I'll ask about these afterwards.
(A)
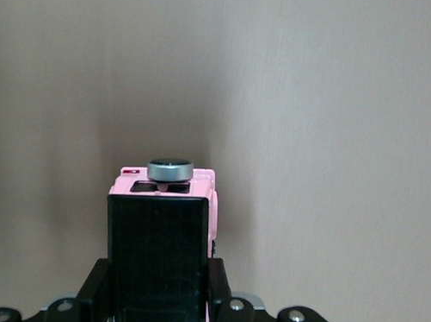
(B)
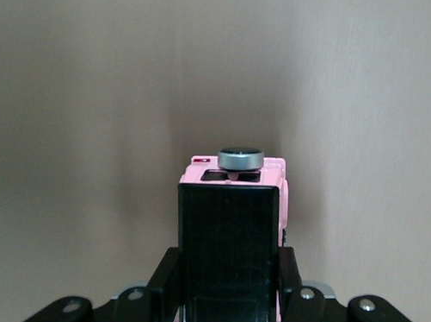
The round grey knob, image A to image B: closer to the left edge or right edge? right edge
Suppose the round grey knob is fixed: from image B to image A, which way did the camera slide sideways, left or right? right
